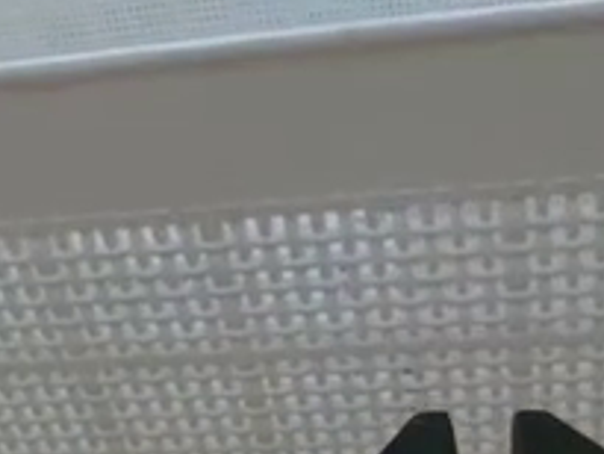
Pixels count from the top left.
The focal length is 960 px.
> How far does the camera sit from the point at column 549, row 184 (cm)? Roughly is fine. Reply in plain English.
Roughly 11 centimetres.
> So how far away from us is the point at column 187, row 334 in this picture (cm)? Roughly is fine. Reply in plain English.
13 centimetres or so.
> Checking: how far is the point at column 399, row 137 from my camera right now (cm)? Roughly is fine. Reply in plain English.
I'd say 11 centimetres.
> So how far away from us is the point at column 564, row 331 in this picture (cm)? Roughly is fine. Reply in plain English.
The camera is 12 centimetres from the point at column 564, row 331.
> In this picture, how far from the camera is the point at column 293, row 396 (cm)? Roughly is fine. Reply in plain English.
The depth is 14 centimetres.
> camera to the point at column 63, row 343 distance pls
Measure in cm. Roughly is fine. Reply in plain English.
Roughly 14 centimetres.
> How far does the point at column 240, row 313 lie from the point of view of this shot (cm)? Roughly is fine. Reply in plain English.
Estimated at 13 centimetres.
